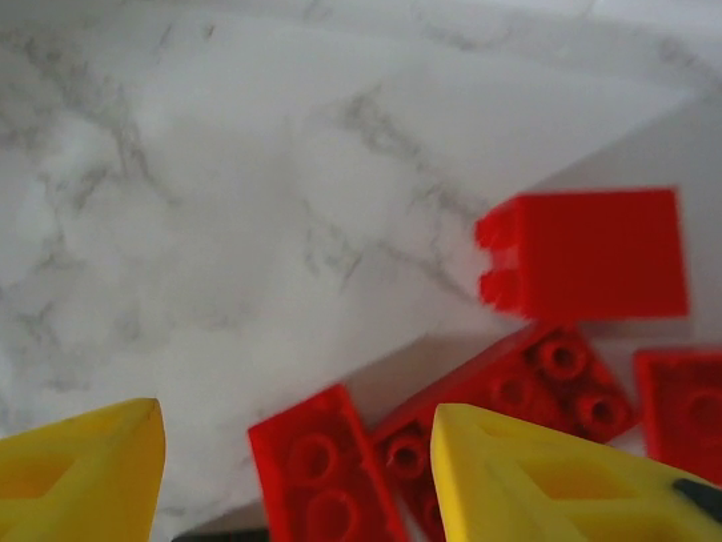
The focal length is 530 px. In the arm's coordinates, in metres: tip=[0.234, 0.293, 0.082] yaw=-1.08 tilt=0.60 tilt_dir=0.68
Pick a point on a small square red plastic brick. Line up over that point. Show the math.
Small square red plastic brick: pixel (678, 381)
Going straight down, the gripper lands at: (327, 381)
Offset right in the picture ≈ 0.089 m
Offset up in the picture ≈ 0.003 m
Picture right, in the arm's axes = (cos(yaw), sin(yaw)) = (cos(-1.08), sin(-1.08)) = (0.471, -0.882)
Picture up, in the arm's axes = (-sin(yaw), cos(yaw)) = (0.882, 0.471)
Move = offset right × picture right + offset up × picture up = 0.089 × (0.471, -0.882) + 0.003 × (0.882, 0.471) = (0.045, -0.077) m
Target = tip + move = (0.234, 0.293) + (0.045, -0.077) = (0.279, 0.216) m
Length of the move = √(0.045² + (-0.077)²) = 0.089 m
Lined up before the move (within 0.02 m)? 0.089 ≥ 0.02, so no
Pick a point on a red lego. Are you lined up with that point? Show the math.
Red lego: pixel (581, 255)
Going straight down, the gripper lands at: (327, 381)
Offset right in the picture ≈ 0.064 m
Offset up in the picture ≈ 0.034 m
Picture right, in the arm's axes = (cos(yaw), sin(yaw)) = (cos(-1.08), sin(-1.08)) = (0.471, -0.882)
Picture up, in the arm's axes = (-sin(yaw), cos(yaw)) = (0.882, 0.471)
Move = offset right × picture right + offset up × picture up = 0.064 × (0.471, -0.882) + 0.034 × (0.882, 0.471) = (0.060, -0.040) m
Target = tip + move = (0.234, 0.293) + (0.060, -0.040) = (0.294, 0.253) m
Length of the move = √(0.060² + (-0.040)²) = 0.072 m
Lined up (within 0.02 m)? 0.072 ≥ 0.02, so no
